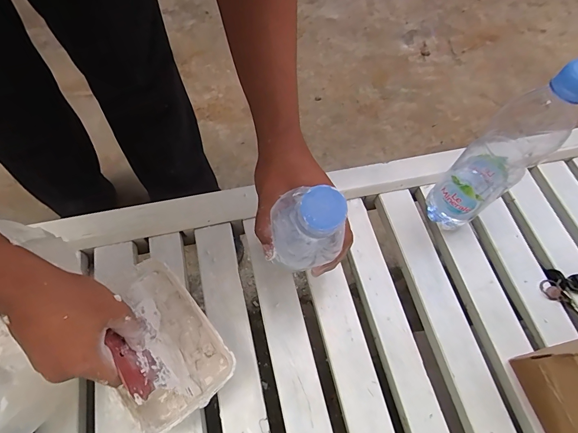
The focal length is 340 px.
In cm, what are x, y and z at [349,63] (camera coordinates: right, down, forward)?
(21.3, -54.2, 123.0)

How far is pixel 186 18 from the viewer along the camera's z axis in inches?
50.09

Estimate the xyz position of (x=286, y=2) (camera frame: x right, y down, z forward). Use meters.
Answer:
(-0.003, -0.196, 0.320)

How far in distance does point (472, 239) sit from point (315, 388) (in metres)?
0.303

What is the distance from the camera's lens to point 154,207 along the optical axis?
0.457 meters

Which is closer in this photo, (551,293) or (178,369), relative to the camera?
(178,369)

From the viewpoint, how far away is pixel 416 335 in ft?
1.370

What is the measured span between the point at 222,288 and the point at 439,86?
3.766 ft

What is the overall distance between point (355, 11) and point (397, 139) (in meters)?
0.632

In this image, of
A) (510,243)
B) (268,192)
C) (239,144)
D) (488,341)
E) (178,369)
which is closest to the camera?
(268,192)

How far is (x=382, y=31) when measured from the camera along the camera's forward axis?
130.9 cm

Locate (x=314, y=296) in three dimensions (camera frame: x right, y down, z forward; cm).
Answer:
(3.2, 10.3, 42.7)

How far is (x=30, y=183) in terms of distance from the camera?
0.707m

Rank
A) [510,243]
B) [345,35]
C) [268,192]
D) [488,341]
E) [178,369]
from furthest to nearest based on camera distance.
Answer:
[345,35], [510,243], [488,341], [178,369], [268,192]

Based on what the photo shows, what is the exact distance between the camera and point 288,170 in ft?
1.024

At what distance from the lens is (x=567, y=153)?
0.572 meters

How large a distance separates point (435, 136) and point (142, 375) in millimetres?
1067

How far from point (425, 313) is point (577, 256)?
0.240m

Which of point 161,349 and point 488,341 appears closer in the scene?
point 161,349

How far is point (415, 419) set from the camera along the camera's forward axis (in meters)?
0.370

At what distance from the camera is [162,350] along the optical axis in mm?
352

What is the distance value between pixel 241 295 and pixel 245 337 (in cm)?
5.2

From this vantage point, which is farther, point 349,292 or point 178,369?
point 349,292
